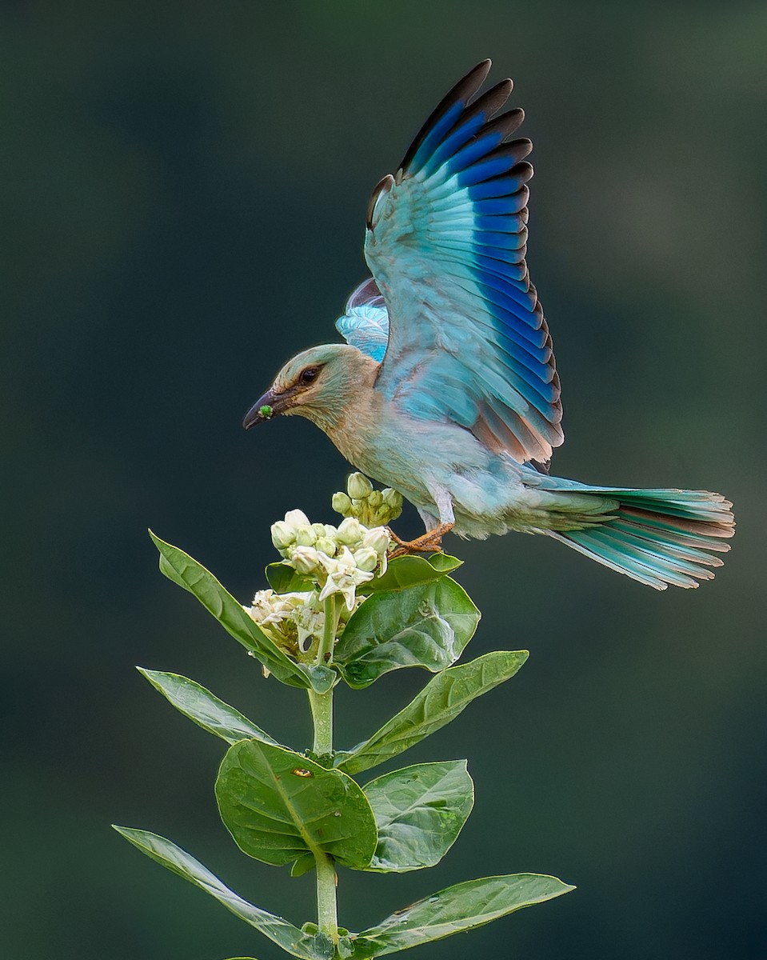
<question>Range to the european roller?</question>
<answer>It's about 107.9 centimeters away.</answer>
<question>In this picture, how far from the camera is the plant stem?</question>
<answer>Maybe 81.3 centimeters.</answer>
<question>whats closer to the camera the point at <399, 229> or the point at <301, 607></question>
<answer>Closer: the point at <301, 607></answer>
<question>Camera distance of the point at <441, 249>?</question>
<answer>It's 104.9 centimeters away.</answer>
<question>Find the distance between the point at <433, 480> and the camera.</question>
<answer>About 105.7 centimeters.</answer>
